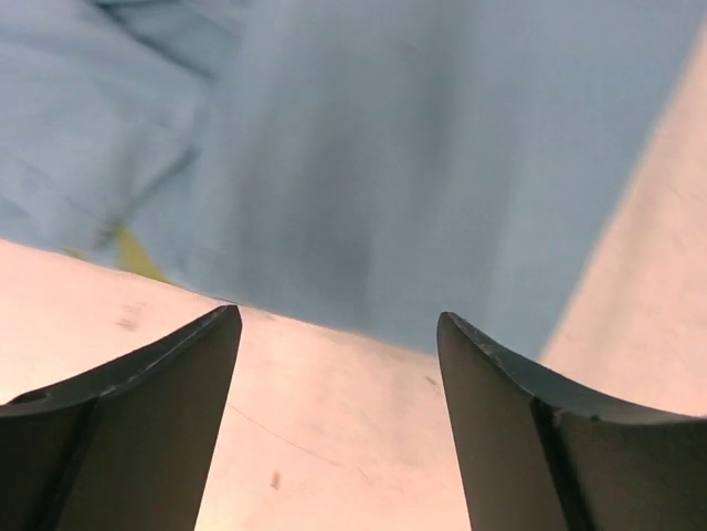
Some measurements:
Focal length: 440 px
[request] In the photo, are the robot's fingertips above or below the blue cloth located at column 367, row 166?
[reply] The robot's fingertips appear below the blue cloth located at column 367, row 166 in the photo.
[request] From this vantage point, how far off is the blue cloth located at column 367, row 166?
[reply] I'd estimate 224mm.
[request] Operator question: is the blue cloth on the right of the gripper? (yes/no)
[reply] yes
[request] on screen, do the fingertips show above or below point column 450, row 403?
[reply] In the image, the fingertips are above point column 450, row 403.
